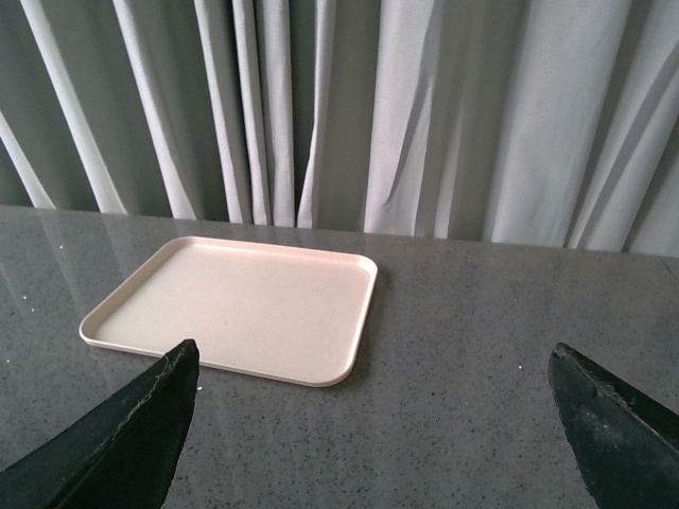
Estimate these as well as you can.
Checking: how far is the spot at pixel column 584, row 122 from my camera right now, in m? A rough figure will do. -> roughly 0.49m
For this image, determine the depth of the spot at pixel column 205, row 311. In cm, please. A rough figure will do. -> roughly 50cm
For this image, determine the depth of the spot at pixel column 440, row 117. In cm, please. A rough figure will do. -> roughly 53cm
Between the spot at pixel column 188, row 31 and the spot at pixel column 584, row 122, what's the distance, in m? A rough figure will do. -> roughly 0.52m
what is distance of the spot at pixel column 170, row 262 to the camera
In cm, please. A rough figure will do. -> roughly 59cm
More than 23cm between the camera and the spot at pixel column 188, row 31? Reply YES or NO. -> YES
